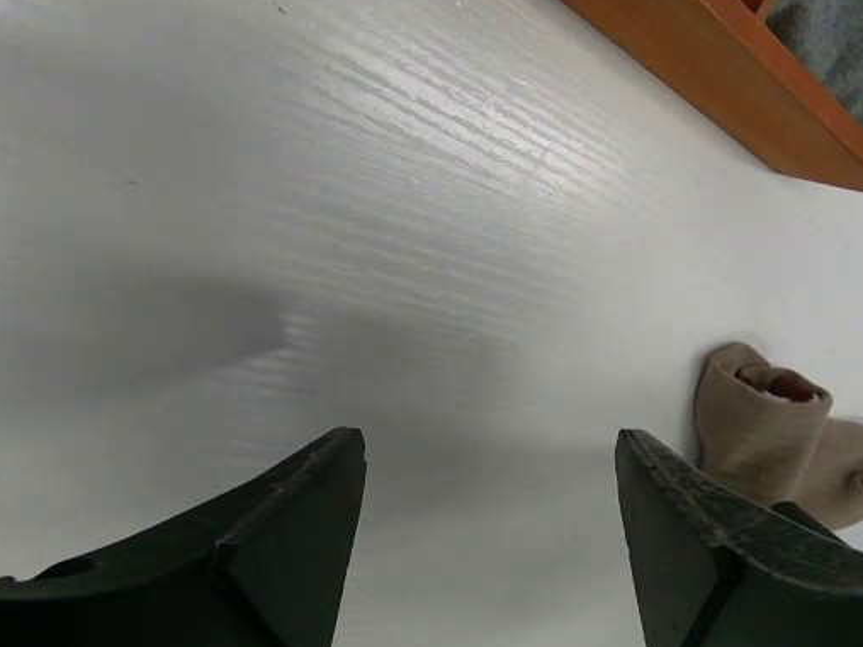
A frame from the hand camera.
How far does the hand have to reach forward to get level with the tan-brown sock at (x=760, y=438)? The approach depth from the fingertips to the tan-brown sock at (x=760, y=438) is about 0.055 m.
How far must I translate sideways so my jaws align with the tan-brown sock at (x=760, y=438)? The lateral shift required before the jaws line up with the tan-brown sock at (x=760, y=438) is 0.099 m to the right.
